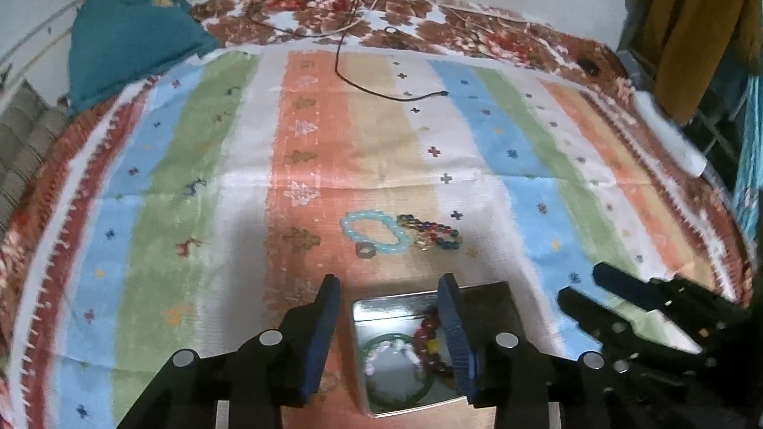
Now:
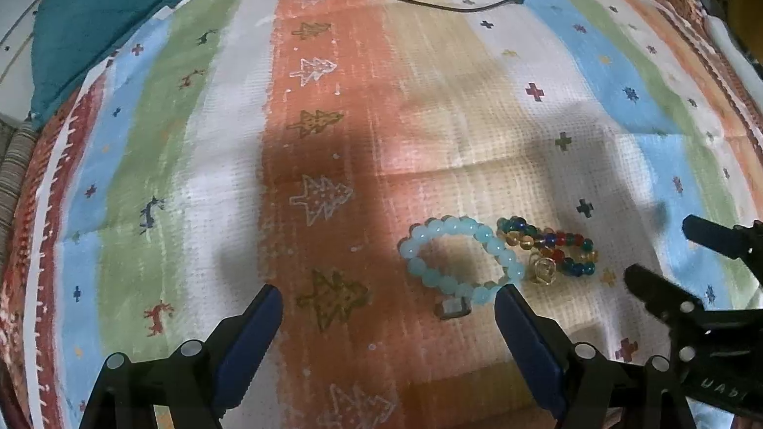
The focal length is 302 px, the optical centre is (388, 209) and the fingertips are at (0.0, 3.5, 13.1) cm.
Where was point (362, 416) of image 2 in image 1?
[310, 296]
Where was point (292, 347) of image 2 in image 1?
[277, 258]
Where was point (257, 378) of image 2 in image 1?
[255, 272]
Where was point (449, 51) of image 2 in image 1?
[386, 126]
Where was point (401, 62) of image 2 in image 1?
[356, 130]
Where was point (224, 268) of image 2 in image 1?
[242, 221]
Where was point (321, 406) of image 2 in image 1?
[288, 288]
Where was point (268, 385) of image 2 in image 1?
[260, 275]
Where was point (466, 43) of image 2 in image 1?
[397, 122]
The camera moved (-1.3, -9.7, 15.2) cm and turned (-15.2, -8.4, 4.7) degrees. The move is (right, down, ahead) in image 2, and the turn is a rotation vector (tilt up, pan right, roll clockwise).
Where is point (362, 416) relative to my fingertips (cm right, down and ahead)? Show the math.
Match in image 1: (310, 296)
Lens distortion: too large to triangulate
Estimated depth ≈ 13.6 cm
Right of the camera ≈ -1.4 cm
Down from the camera ≈ 11.3 cm
Offset = (right, down, depth) - fingertips = (-1.4, 11.3, 13.6) - (0.0, 3.5, 13.1) = (-1.4, 7.8, 0.5) cm
Would closing now pinch that exact spot? no
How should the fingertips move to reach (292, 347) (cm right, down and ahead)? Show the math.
Match in image 1: (277, 258)
Lens distortion: large, but it has little effect on this depth
Without the rotation = (277, 258) rotated by (15.2, 8.4, -4.7) degrees = (327, 184)
Shift in y = 184 - 347 = -163 px
Pixels from centre = 184 - 209 = -25 px
Depth = (focal length · move down - pixels from centre · move ahead) / shift = (302 · (-9.7) - (-25) · 15.2) / (-163) = (-2929.4 - (-380)) / (-163) = -2549.4 / (-163) = 15.6 cm
Right of the camera ≈ -5.6 cm
Down from the camera ≈ 8.1 cm
Offset = (right, down, depth) - fingertips = (-5.6, 8.1, 15.6) - (0.0, 3.5, 13.1) = (-5.6, 4.6, 2.5) cm
Would closing now pinch that exact spot? no
